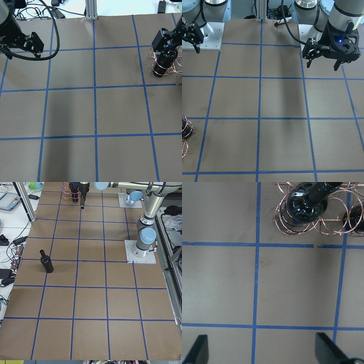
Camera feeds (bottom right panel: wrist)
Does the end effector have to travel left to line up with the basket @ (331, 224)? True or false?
false
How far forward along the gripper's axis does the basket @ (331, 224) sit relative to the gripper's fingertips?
roughly 12.8 inches
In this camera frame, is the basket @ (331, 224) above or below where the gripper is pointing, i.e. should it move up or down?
up
